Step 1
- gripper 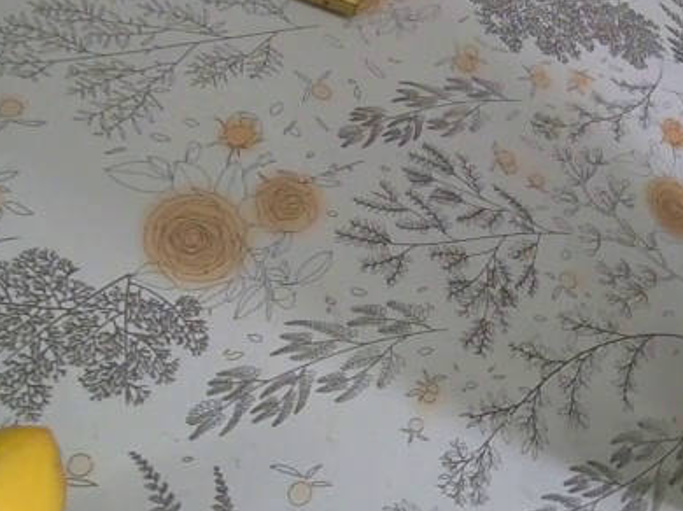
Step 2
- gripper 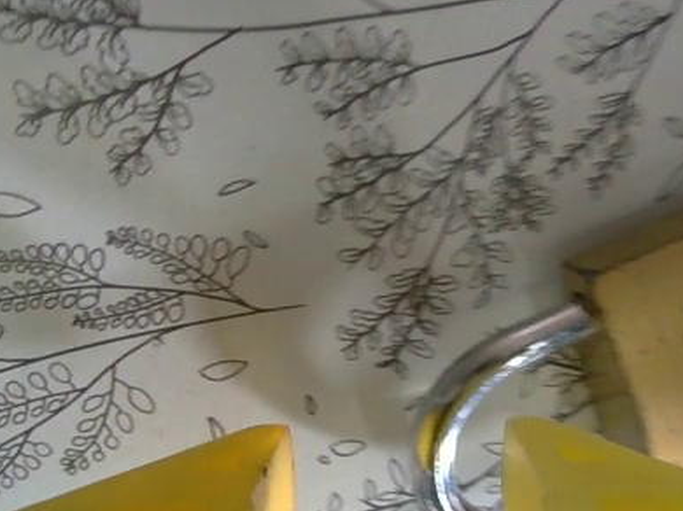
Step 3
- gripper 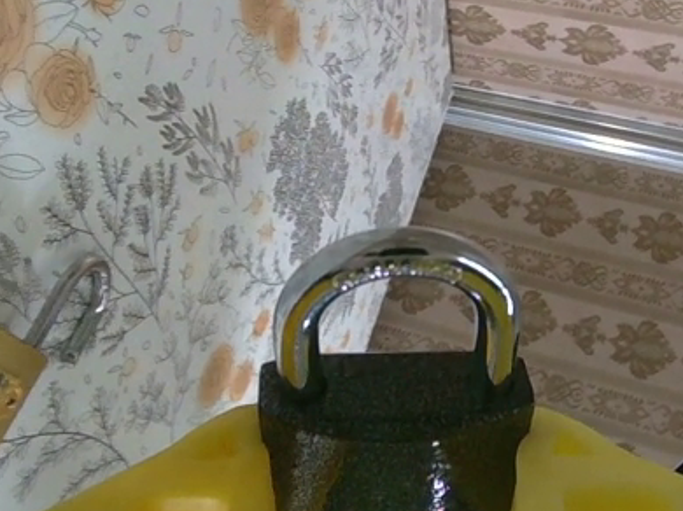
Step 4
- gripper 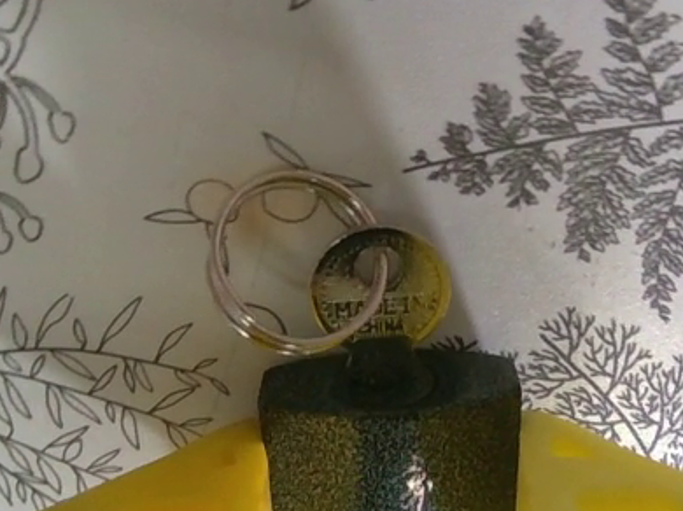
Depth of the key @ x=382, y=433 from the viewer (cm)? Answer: 8.1 cm
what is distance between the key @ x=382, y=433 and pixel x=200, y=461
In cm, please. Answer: 2.1 cm
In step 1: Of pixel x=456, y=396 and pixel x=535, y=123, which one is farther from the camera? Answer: Pixel x=535, y=123
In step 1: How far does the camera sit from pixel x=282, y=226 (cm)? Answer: 28.8 cm
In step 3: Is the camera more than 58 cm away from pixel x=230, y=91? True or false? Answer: False
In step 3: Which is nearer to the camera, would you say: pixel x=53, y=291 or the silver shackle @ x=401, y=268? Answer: The silver shackle @ x=401, y=268
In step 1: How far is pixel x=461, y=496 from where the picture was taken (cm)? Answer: 26.4 cm
